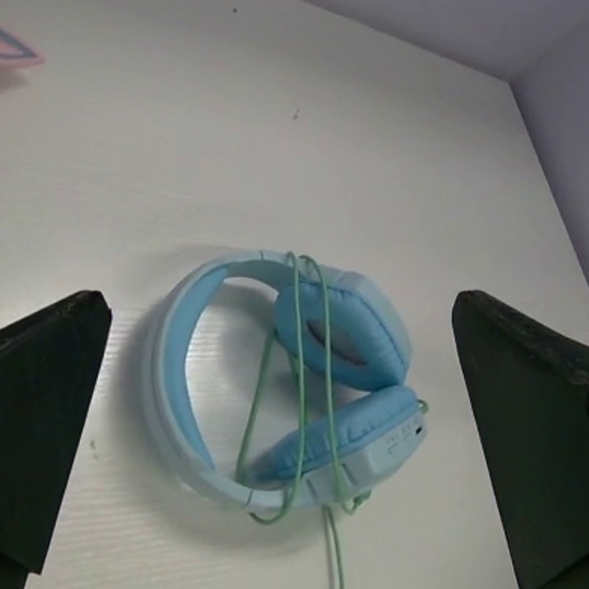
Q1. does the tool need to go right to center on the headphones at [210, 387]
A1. No.

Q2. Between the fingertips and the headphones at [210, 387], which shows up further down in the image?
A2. In the image, the headphones at [210, 387] appears further down.

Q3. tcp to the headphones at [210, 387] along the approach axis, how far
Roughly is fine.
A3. Around 0.10 meters to go.

